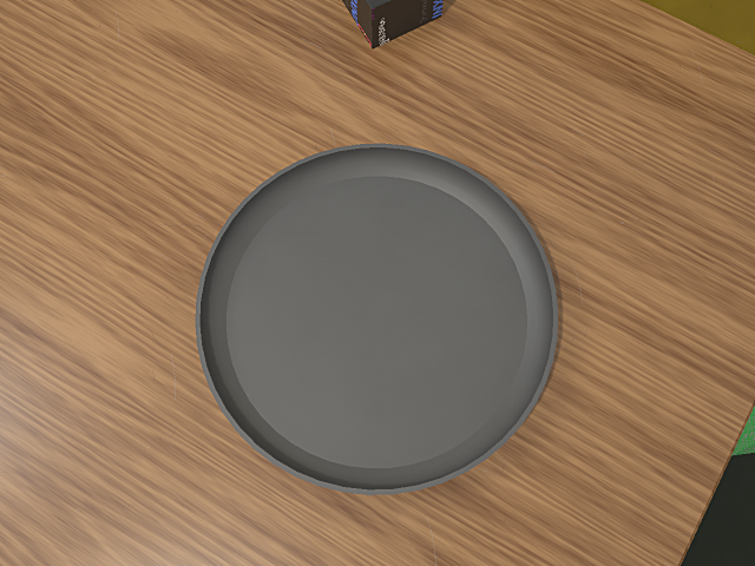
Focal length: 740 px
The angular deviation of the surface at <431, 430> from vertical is 90°.
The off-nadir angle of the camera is 17°.
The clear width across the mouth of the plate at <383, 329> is 0.192m.
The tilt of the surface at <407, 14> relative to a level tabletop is 90°.
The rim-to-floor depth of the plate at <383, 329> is 0.015m.
